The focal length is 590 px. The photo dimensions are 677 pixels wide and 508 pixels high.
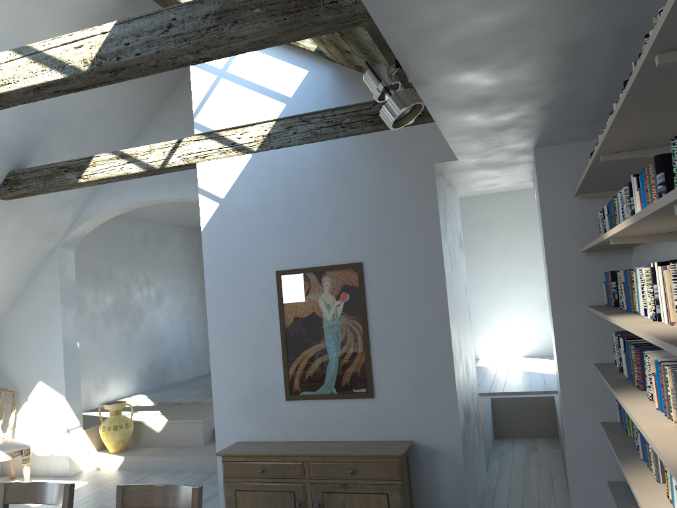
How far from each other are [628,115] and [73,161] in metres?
4.95

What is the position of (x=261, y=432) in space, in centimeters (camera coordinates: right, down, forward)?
(-63, 145, 478)

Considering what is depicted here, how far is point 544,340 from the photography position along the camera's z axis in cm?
1017

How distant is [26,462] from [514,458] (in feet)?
17.7

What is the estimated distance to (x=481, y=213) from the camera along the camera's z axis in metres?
10.6

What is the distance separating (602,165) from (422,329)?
1.86 metres

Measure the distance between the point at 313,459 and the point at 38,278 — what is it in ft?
15.4

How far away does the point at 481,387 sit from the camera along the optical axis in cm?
760

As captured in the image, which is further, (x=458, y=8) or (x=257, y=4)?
(x=257, y=4)

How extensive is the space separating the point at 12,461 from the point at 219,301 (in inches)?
161

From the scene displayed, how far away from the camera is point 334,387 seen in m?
4.60

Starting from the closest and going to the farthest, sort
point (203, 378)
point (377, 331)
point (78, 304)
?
1. point (377, 331)
2. point (78, 304)
3. point (203, 378)

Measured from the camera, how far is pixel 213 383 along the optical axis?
4933mm

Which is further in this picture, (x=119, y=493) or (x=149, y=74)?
(x=149, y=74)

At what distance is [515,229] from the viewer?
410 inches

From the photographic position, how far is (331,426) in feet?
15.1

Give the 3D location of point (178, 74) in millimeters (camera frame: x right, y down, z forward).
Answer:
(-1788, -2010, 6564)

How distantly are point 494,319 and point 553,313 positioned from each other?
6.50m

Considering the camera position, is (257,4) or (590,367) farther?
(590,367)

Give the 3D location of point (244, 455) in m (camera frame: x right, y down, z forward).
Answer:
(-0.71, 1.52, 4.42)

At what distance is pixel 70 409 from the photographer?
7.02m

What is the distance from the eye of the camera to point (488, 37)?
7.36ft

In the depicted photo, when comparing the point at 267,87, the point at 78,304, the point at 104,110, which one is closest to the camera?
the point at 267,87
